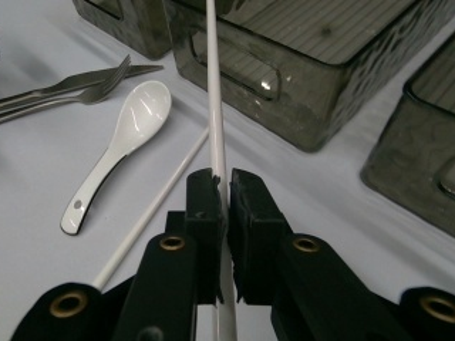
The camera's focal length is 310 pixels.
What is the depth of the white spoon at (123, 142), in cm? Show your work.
True span: about 13.3 cm
Edge pixels: (65, 230), (163, 83)
Apparent span = sqrt((163 - 65)^2 + (230 - 83)^2) = 177 px
Depth = focal length * true span / apparent span = 310 * 13.3 / 177 = 23.3 cm
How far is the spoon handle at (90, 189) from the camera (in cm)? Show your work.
True span: about 6.7 cm
Edge pixels: (64, 232), (115, 151)
Apparent span = sqrt((115 - 64)^2 + (232 - 151)^2) = 96 px
Depth = focal length * true span / apparent span = 310 * 6.7 / 96 = 21.6 cm
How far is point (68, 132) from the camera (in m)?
0.268
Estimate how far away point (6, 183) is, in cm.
24.7
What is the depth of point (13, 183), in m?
0.246
